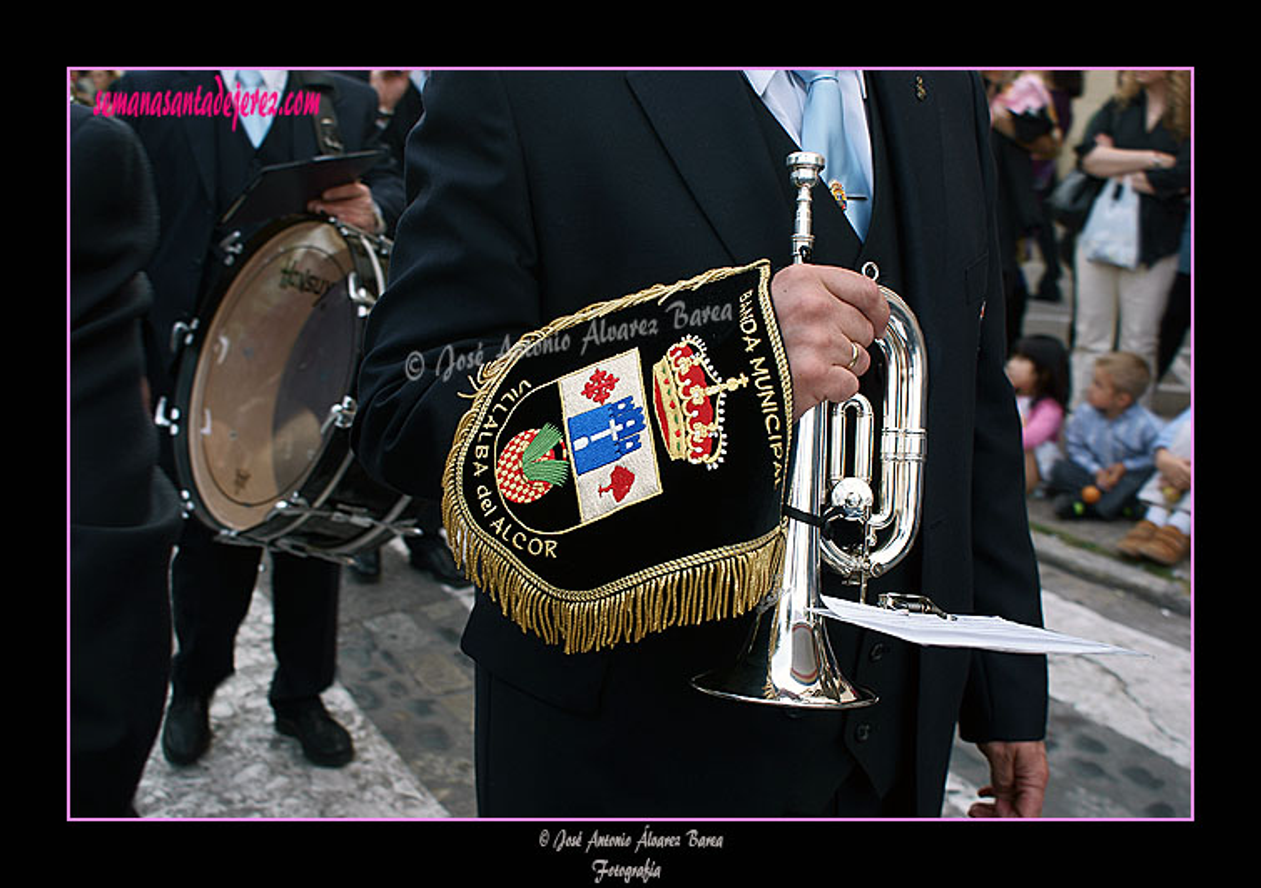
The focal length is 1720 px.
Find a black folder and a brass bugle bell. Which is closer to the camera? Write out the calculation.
Black folder: pixel (296, 186), depth ≈ 223.4 cm
Brass bugle bell: pixel (827, 498), depth ≈ 137.1 cm
Comparison: 137.1 < 223.4
Answer: brass bugle bell
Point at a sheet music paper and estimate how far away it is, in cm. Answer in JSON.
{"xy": [967, 630], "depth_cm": 128.0}
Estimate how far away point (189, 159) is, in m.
2.418
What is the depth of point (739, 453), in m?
1.251
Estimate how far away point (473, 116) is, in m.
1.369
